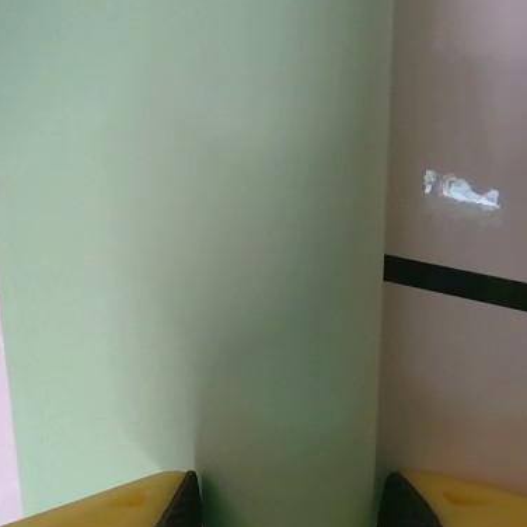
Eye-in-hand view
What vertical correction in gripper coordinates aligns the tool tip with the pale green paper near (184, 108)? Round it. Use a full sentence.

For the arm to point straight at the pale green paper near (184, 108), its up/down shift in the gripper frame is 6 centimetres up.

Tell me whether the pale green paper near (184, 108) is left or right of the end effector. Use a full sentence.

Relative to my fingers, the pale green paper near (184, 108) is on my left.

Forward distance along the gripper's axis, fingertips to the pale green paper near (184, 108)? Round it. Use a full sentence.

Counting only the direction the gripper points, the pale green paper near (184, 108) is ahead of the jaw tips by 3 centimetres.

